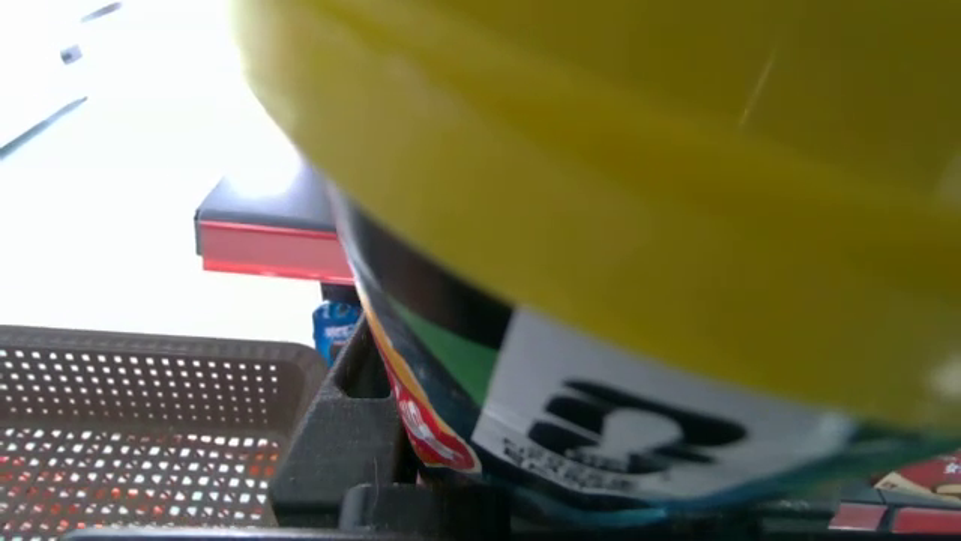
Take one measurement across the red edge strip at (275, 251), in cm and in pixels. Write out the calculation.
True span ≈ 3.8 cm
Endpoints: (273, 275), (278, 227)
Span in the image = √((278 − 273)² + (275 − 227)²) = 48 px
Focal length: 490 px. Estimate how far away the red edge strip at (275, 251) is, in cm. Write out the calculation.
Depth = focal length × true span ÷ span in the image = 490 × 3.8 ÷ 48 = 38.8 cm
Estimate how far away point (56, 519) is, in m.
0.315
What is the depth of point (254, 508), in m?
0.335
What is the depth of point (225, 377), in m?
0.345
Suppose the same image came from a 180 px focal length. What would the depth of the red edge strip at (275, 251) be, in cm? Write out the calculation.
Depth = focal length × true span ÷ span in the image = 180 × 3.8 ÷ 48 = 14.2 cm
